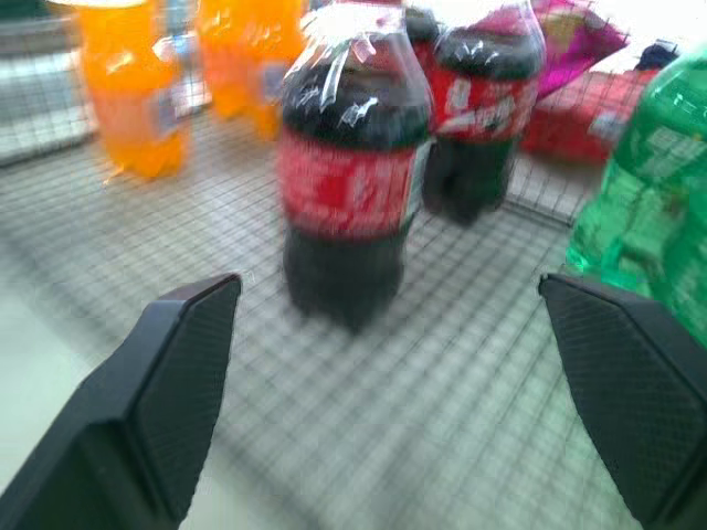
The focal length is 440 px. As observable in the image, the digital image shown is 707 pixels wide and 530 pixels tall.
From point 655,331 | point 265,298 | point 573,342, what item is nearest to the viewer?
point 655,331

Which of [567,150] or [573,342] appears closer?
[573,342]

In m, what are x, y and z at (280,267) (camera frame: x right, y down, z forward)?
(-0.040, 0.002, 0.255)

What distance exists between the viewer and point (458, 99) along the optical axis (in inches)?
9.62

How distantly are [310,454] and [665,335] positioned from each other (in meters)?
0.139

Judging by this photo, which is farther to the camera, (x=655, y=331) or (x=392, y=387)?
(x=392, y=387)

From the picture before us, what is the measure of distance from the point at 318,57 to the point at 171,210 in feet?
0.583

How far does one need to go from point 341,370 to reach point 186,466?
139 mm

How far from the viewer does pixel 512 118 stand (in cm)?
25.2

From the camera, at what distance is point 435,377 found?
0.678 ft

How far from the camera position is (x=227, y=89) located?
0.389m

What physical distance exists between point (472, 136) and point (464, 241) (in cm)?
7.0

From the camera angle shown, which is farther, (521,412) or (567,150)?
(567,150)

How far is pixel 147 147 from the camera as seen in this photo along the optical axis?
300 mm

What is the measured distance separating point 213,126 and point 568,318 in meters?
0.380

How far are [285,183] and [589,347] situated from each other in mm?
129

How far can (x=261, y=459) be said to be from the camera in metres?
0.169

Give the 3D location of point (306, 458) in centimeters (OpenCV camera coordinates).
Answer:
(-1.7, 7.7, 17.0)

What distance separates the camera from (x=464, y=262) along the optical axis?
0.277 m

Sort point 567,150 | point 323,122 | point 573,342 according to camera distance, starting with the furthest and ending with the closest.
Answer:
1. point 567,150
2. point 323,122
3. point 573,342

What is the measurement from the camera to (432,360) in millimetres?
214

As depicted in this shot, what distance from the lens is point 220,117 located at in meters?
0.415

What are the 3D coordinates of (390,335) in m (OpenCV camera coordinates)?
(0.021, 0.037, 0.225)
